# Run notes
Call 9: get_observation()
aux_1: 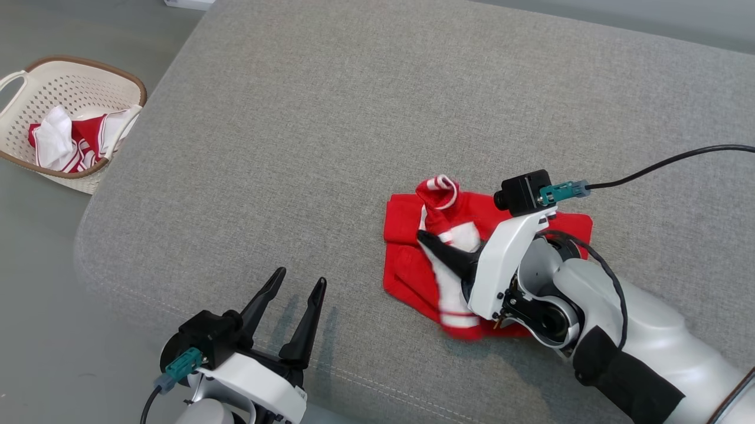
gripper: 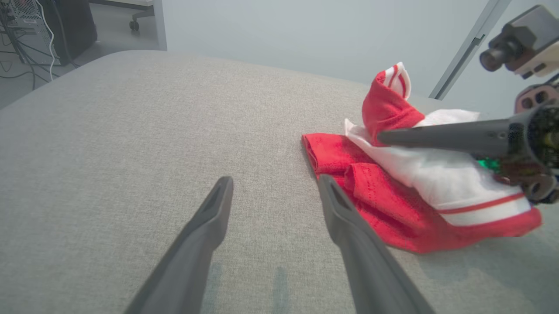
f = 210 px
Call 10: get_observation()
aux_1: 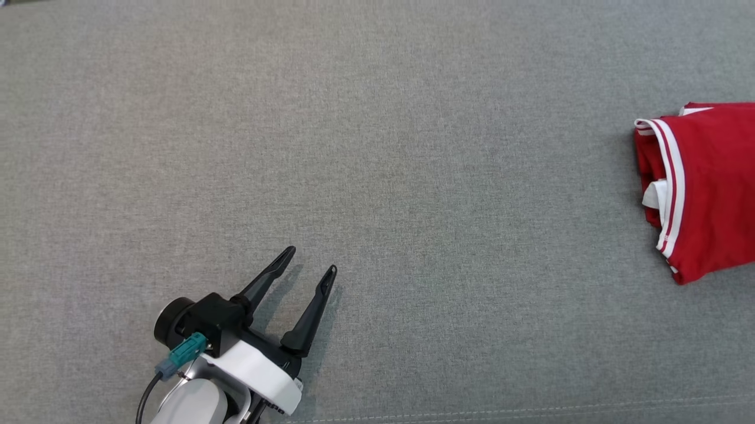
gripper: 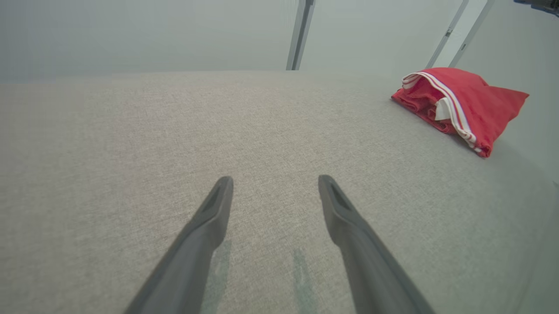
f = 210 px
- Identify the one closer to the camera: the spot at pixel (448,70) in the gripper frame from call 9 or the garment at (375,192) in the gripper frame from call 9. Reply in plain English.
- The garment at (375,192) in the gripper frame from call 9 is closer.
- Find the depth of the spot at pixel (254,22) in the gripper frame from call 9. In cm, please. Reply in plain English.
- 64.4 cm or so.
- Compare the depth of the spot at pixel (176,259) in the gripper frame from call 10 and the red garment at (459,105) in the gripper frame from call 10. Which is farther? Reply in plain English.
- The red garment at (459,105) in the gripper frame from call 10 is further.
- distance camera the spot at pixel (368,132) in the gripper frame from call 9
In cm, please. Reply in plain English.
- The camera is 20.0 cm from the spot at pixel (368,132) in the gripper frame from call 9.
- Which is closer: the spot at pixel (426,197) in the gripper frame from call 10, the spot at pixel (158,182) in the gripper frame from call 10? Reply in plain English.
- I'd say the spot at pixel (158,182) in the gripper frame from call 10.
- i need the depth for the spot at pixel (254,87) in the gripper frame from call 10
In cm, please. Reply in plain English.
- The depth is 31.5 cm.
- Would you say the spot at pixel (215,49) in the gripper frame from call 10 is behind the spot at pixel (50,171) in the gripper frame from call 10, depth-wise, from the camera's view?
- Yes.
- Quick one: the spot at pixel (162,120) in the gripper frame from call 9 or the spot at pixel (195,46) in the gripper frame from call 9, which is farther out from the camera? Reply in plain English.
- The spot at pixel (195,46) in the gripper frame from call 9 is deeper.
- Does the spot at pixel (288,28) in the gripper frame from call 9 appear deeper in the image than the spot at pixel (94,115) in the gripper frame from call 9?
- Yes.
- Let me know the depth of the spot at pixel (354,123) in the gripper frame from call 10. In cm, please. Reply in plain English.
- Roughly 28.7 cm.
